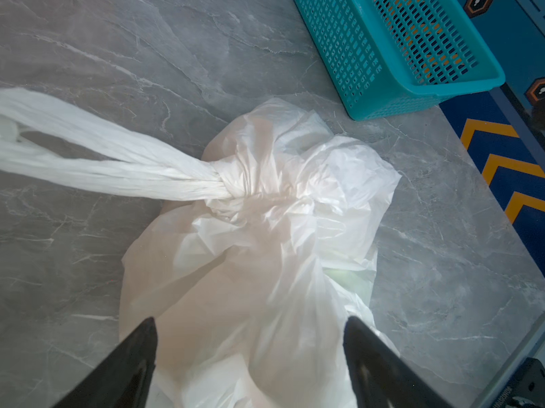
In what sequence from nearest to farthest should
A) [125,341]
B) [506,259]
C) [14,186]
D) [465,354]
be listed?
[125,341] → [14,186] → [465,354] → [506,259]

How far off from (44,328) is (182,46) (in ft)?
1.112

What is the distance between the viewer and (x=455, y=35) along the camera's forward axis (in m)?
0.421

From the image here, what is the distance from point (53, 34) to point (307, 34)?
37.9 centimetres

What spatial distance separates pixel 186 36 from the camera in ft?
1.042

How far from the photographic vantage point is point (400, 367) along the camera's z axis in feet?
0.223

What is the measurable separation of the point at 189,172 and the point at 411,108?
1.414ft

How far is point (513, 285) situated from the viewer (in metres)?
0.416

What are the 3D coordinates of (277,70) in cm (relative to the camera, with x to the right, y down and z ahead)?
(0.6, -19.9, 36.3)

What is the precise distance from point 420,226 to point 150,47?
1.511 ft

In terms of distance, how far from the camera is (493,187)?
531 millimetres

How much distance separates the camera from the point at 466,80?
0.421 meters

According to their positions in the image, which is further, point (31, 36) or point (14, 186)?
point (31, 36)

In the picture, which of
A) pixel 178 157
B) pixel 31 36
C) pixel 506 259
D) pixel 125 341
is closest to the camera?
pixel 125 341

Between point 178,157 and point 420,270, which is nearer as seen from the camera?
point 178,157

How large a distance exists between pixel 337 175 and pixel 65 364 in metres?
0.253

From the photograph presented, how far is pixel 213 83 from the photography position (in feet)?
1.018

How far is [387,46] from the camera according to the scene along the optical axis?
495 mm

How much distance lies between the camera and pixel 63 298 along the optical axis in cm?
18.6

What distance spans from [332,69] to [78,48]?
359 millimetres

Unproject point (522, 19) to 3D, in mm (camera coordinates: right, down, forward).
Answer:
(431, -300, 433)

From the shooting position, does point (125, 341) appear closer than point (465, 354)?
Yes

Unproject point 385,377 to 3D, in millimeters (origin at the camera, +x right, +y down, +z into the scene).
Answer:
(32, 47, 70)
